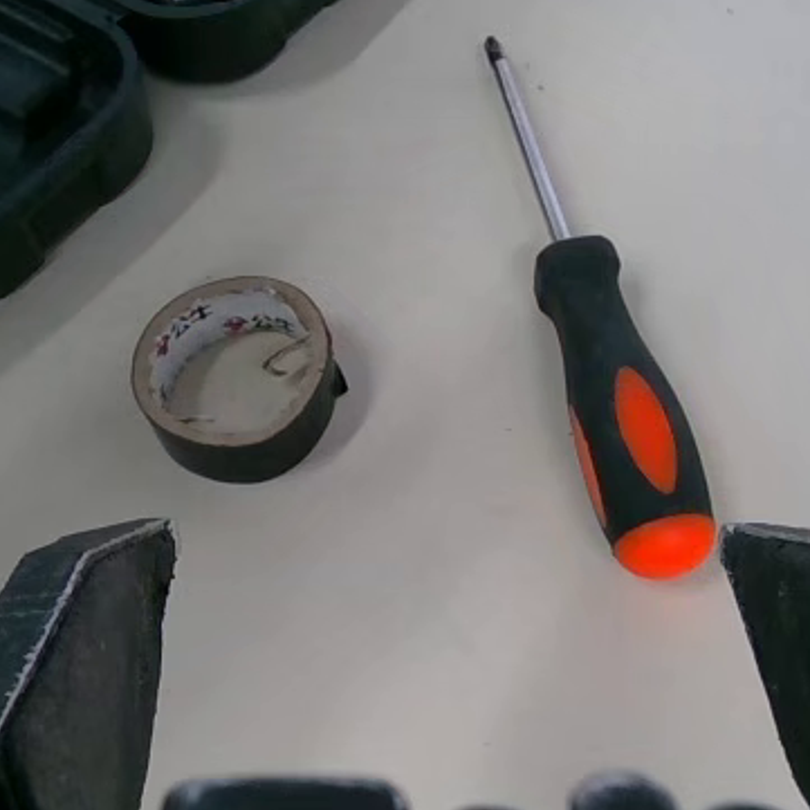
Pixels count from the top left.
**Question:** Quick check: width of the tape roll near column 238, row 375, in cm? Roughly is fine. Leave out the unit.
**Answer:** 5

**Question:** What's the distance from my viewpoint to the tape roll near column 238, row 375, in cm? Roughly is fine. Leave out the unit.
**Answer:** 23

